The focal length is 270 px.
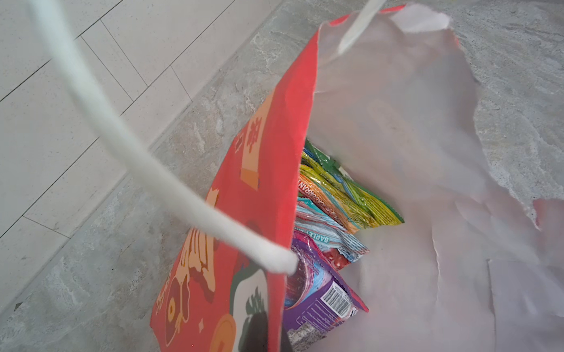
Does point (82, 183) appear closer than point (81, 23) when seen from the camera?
No

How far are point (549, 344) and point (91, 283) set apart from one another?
0.542 m

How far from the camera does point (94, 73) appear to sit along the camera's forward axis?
404 millimetres

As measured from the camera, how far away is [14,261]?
394 millimetres

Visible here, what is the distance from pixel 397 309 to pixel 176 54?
53.0 cm

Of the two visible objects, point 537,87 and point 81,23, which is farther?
point 537,87

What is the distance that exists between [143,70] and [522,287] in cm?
59.8

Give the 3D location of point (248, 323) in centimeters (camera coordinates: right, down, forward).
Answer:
(-1.1, 4.4, 8.7)

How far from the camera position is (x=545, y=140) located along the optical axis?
0.375 m

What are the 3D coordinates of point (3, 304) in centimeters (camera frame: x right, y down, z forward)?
(-43.7, 18.8, 39.6)

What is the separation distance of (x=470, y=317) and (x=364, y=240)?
121mm

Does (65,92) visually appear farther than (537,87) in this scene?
No

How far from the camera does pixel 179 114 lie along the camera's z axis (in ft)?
1.757

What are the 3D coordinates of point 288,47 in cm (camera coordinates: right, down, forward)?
(1.1, -25.6, 57.4)

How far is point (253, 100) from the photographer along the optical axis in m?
0.514

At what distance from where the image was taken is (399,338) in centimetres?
29.4

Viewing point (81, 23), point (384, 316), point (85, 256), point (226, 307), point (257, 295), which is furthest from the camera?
point (85, 256)

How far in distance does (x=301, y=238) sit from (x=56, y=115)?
15.63 inches

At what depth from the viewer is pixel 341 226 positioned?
30.5 cm

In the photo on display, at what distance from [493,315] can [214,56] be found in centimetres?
60.6

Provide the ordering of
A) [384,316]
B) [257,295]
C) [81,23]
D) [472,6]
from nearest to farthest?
[257,295] → [384,316] → [81,23] → [472,6]

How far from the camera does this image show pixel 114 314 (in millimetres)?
356

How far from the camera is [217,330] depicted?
11.1 centimetres
